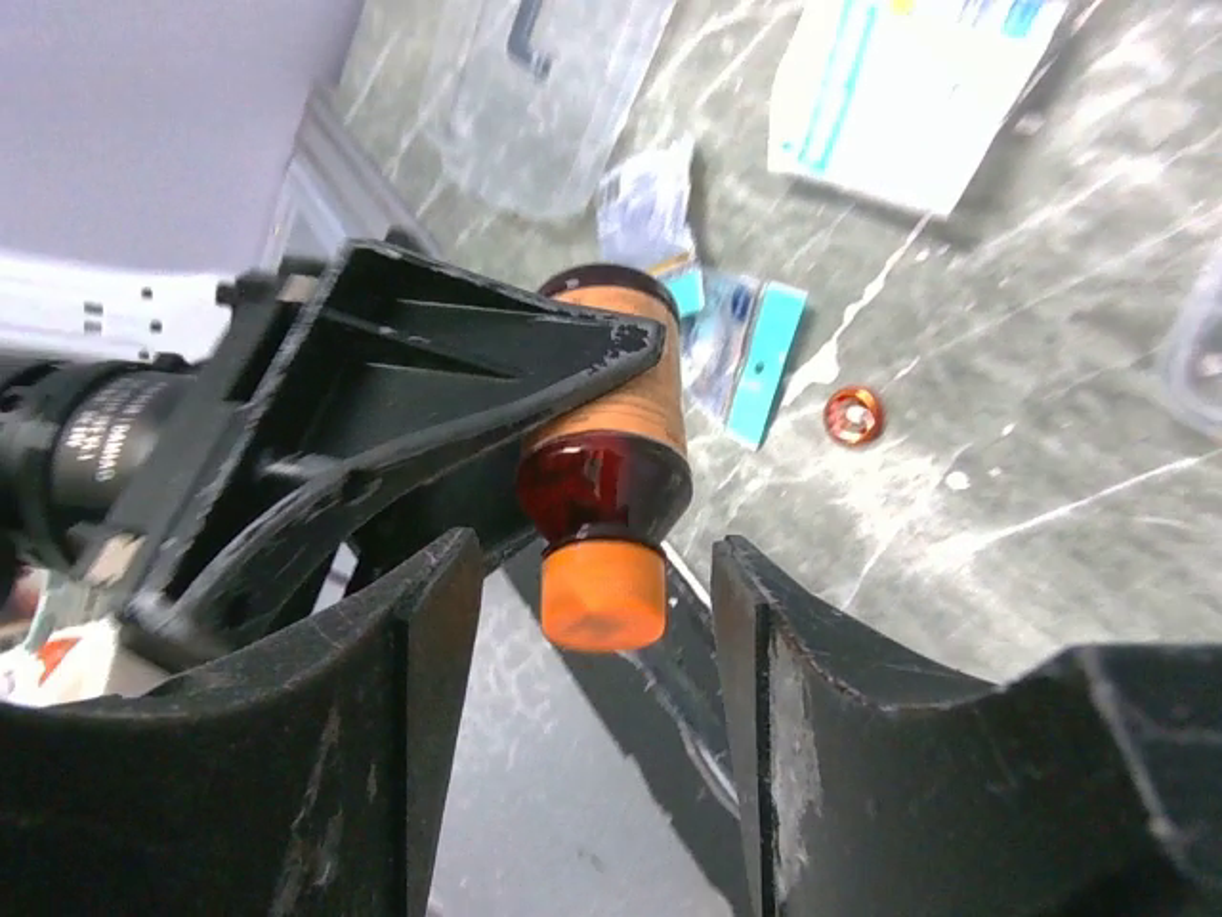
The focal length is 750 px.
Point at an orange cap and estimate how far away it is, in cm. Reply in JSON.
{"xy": [604, 587], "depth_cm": 16.3}
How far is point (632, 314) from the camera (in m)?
0.200
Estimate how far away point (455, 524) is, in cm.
21.2
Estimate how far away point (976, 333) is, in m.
0.304
